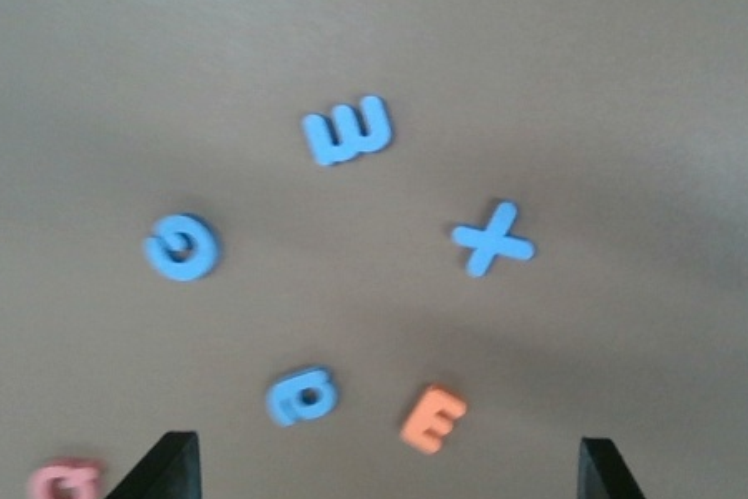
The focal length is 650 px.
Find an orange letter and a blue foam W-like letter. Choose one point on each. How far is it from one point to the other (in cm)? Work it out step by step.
Orange letter: at (437, 408), depth ≈ 31.9 cm
Blue foam W-like letter: at (349, 140), depth ≈ 29.5 cm
Offset across the image ≈ 13.6 cm
Depth offset = 31.9 - 29.5 = 2.4 cm
Distance = sqrt(offset across the image^2 + depth offset^2) = sqrt(13.6^2 + 2.4^2) = 13.8 cm
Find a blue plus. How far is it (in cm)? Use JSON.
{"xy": [486, 242], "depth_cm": 30.3}
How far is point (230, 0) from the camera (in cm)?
29.1
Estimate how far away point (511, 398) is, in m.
0.33
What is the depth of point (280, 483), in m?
0.34
